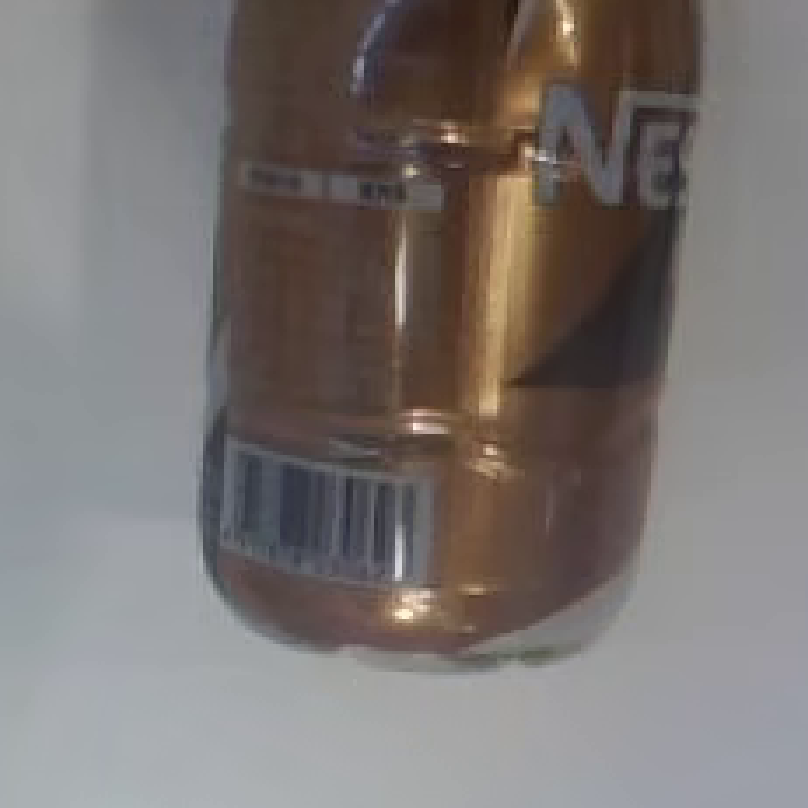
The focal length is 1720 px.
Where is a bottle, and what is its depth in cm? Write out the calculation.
Pixel: (463, 68)
Edges: (223, 207), (680, 235)
Span in pixels = sqrt((680 - 223)^2 + (235 - 207)^2) = 458 px
Physical span ≈ 5.4 cm
Distance = focal length * physical span / span in pixels = 1720 * 5.4 / 458 = 20.3 cm
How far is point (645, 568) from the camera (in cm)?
25.9
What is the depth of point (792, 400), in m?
0.250
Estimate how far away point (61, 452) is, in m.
0.260
